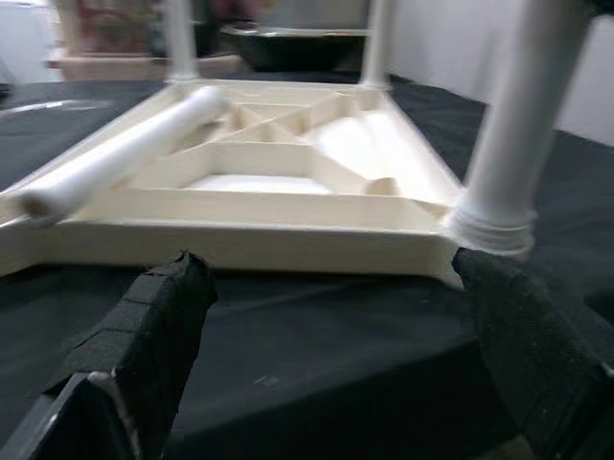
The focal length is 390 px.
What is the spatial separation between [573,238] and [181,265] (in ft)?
0.99

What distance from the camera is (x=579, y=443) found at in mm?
64

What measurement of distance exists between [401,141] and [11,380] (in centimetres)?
38.4

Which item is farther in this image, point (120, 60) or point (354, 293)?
point (120, 60)

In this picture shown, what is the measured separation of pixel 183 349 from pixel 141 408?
1.8 cm

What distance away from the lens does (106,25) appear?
3.263 feet

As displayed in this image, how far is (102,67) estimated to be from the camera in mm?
992

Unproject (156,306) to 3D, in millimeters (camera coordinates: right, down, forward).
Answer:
(-29, 14, 73)

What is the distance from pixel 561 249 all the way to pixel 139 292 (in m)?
0.29

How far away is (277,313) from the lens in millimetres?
219

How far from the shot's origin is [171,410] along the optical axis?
3.04 inches

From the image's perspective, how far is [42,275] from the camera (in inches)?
9.31

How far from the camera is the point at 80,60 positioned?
967mm

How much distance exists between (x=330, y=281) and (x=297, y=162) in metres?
0.15

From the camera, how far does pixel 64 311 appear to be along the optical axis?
0.21m

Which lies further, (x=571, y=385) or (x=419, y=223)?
(x=419, y=223)

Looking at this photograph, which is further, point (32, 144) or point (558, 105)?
point (32, 144)

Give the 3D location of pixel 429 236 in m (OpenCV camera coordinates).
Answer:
(0.068, 0.003, 0.230)

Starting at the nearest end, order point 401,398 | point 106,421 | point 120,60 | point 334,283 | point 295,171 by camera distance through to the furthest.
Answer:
point 106,421 → point 401,398 → point 334,283 → point 295,171 → point 120,60

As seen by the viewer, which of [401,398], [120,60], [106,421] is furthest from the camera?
[120,60]

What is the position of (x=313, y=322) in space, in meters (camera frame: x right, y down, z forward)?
(0.000, 0.050, 0.215)

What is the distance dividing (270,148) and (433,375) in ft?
0.78

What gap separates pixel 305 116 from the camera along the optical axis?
0.47 metres
